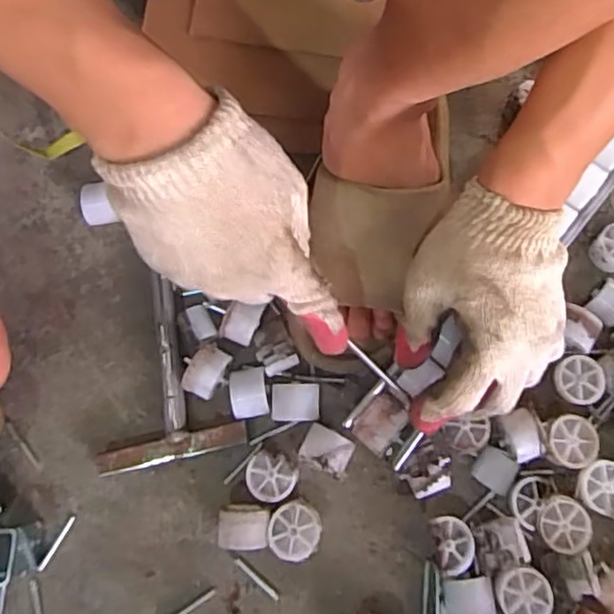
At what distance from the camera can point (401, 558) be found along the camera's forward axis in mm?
468

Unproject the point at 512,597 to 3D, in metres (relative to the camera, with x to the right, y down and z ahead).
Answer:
(0.138, 0.188, 0.440)

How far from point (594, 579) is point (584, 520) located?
0.035 metres

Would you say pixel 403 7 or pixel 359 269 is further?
pixel 359 269

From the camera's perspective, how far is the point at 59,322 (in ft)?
1.660

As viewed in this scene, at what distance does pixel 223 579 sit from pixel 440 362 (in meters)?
0.213

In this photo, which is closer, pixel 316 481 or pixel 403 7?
pixel 403 7

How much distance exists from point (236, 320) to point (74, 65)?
0.232 m

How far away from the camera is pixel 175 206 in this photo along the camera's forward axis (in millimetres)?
300

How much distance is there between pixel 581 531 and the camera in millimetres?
440

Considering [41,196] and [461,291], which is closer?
[461,291]

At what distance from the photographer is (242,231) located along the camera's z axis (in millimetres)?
304

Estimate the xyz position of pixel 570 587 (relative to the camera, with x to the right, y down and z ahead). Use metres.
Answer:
(0.177, 0.183, 0.440)

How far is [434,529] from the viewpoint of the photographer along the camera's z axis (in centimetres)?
45.1

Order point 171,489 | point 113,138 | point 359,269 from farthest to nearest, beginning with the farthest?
1. point 171,489
2. point 359,269
3. point 113,138

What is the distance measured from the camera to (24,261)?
0.514 meters

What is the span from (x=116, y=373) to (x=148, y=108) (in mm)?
268

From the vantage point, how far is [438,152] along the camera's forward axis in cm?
46.9

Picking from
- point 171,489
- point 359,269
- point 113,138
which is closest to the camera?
point 113,138

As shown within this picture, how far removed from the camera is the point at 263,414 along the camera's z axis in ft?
1.545

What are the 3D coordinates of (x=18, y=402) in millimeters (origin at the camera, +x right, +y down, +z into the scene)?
(-211, 65, 493)

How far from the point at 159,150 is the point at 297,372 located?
242 millimetres

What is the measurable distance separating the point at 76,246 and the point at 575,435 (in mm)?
407
